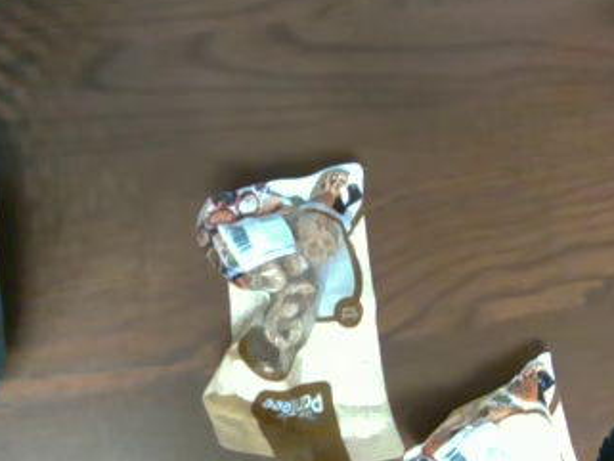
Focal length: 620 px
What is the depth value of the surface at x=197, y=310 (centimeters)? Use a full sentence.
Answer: Seen from the camera, the surface at x=197, y=310 lies at a depth of 48 centimeters.
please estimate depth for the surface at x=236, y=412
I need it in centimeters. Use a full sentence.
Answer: The surface at x=236, y=412 lies at roughly 42 centimeters from the camera.
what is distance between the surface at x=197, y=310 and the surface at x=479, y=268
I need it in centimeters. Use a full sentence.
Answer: distance from the surface at x=197, y=310 to the surface at x=479, y=268 is roughly 23 centimeters
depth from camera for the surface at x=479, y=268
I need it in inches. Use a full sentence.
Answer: The depth of the surface at x=479, y=268 is 21 inches.
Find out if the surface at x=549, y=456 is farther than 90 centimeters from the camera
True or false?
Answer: False
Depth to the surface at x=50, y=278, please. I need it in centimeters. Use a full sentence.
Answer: From the lens, the surface at x=50, y=278 is about 47 centimeters away.
